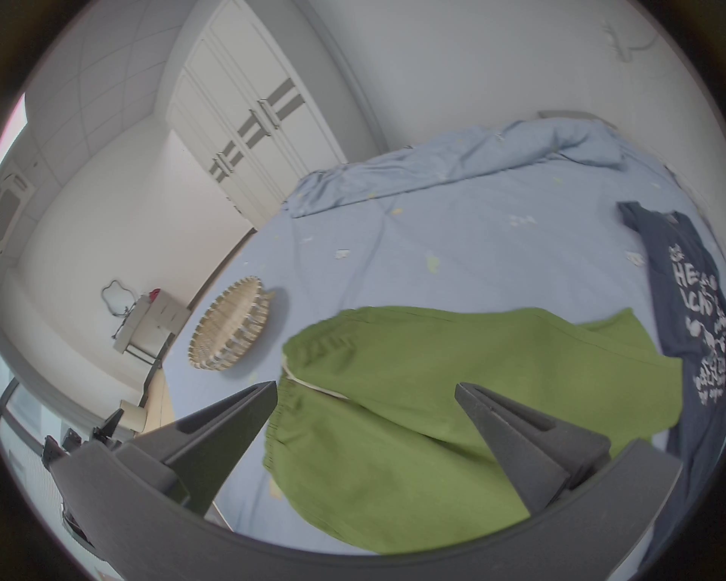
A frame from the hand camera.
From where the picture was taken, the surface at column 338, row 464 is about 180 mm away.
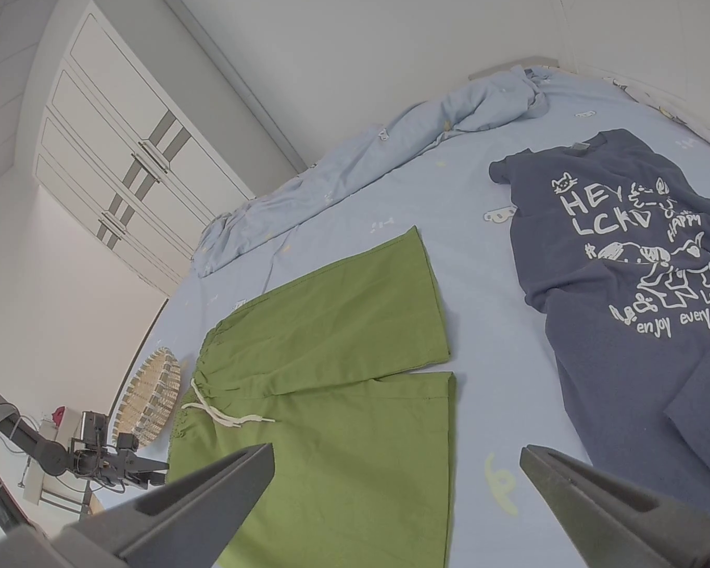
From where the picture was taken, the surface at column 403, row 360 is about 267 mm away.
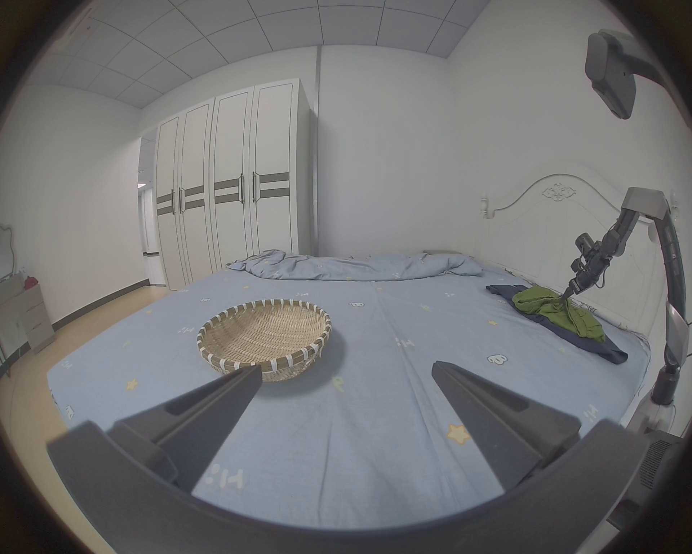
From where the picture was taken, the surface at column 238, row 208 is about 1314 mm away.
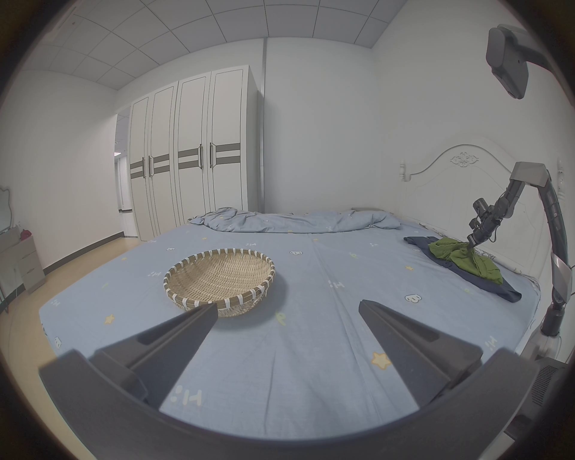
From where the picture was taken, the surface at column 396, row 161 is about 1384 mm away.
